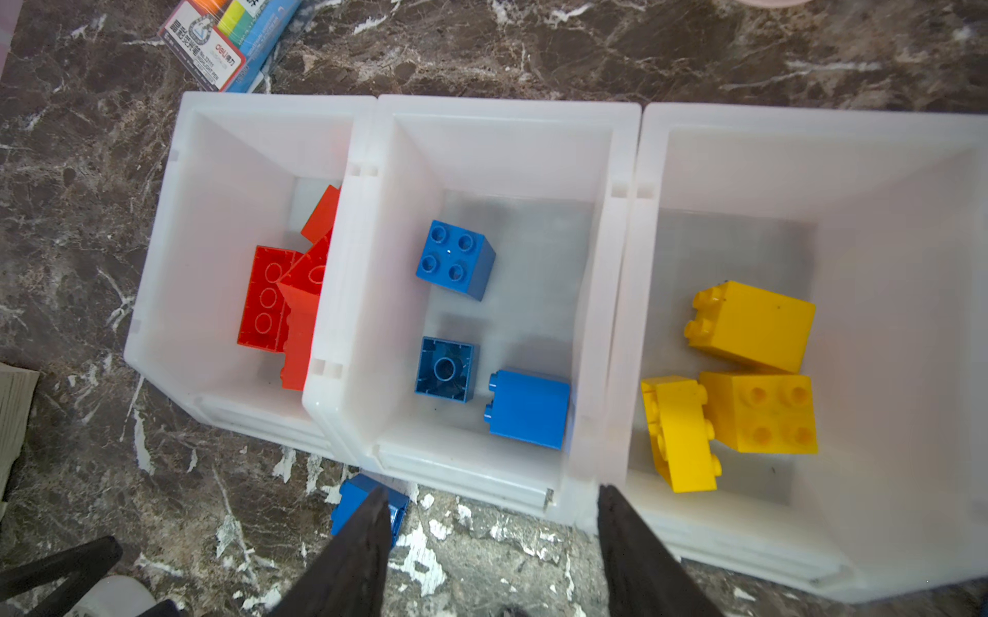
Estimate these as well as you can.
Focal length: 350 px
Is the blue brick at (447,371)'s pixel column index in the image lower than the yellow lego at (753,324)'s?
yes

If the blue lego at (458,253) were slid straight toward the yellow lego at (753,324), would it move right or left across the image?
right

